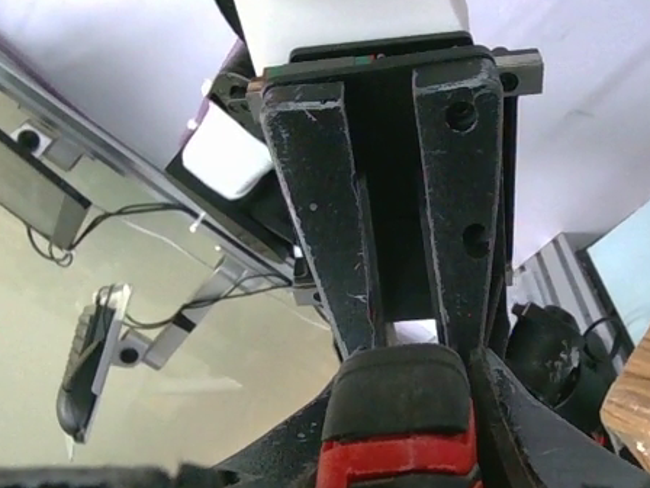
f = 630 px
> For the point at (636,234) and the point at (527,371), how much farther from the camera is the first? (in m) Answer in JSON.
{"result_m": 0.20}
> Guess how far the point at (341,103) is from the lens. (in m) Answer in JSON.
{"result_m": 0.15}
> What's the distance from my viewpoint to the point at (578,9)? (in m) Answer in JSON.
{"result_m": 0.68}
> Kindly provide the distance between the point at (527,371) and the point at (576,355). (in m) Answer in JSON.
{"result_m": 0.05}
